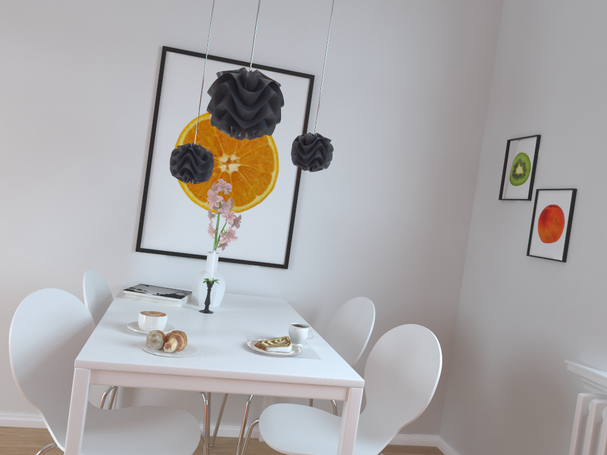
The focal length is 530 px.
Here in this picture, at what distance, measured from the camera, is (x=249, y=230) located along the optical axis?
2.79 meters

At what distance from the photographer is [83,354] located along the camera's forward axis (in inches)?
57.8

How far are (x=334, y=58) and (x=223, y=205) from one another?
1081 millimetres

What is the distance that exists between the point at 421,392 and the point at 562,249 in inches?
37.9

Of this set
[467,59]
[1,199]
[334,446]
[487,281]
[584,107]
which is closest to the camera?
[334,446]

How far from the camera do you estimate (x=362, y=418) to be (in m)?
2.09

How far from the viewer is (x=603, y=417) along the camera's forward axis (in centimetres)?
187

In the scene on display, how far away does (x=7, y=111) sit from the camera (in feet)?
8.34

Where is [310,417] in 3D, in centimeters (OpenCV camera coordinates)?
(9, 77, 206)

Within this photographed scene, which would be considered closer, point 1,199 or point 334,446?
point 334,446

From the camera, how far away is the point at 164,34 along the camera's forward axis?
8.75 ft

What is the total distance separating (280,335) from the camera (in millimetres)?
2012

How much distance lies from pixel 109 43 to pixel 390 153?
1582 millimetres

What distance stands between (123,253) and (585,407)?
2.14m

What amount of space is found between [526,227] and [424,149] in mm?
716

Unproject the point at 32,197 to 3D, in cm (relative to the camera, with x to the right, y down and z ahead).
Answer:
(-125, -12, 258)

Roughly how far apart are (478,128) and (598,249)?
3.75 ft

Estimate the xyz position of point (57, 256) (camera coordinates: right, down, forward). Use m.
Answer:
(-1.15, 0.17, 2.62)

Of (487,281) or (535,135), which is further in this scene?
(487,281)

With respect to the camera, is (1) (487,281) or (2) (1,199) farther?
(1) (487,281)

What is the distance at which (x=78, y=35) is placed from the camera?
2587 millimetres

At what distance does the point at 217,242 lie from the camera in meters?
2.37

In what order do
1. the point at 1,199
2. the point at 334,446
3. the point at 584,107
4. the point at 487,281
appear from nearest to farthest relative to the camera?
1. the point at 334,446
2. the point at 584,107
3. the point at 1,199
4. the point at 487,281
